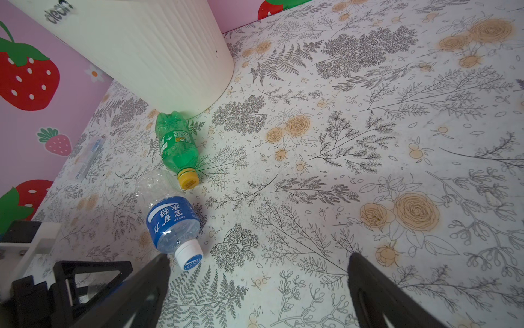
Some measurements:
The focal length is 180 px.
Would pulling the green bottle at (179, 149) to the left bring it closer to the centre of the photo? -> No
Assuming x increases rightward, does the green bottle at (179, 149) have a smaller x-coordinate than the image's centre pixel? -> Yes
